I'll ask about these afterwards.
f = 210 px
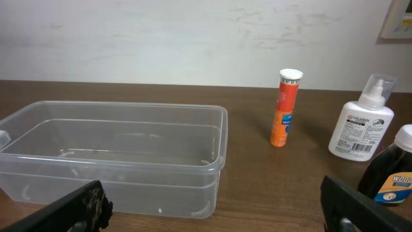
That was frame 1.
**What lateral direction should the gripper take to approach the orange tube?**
right

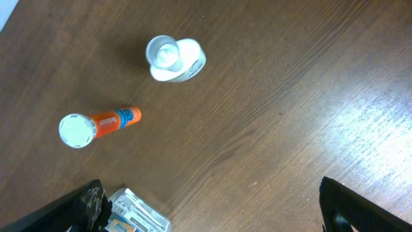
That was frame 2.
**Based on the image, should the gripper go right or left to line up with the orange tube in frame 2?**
left

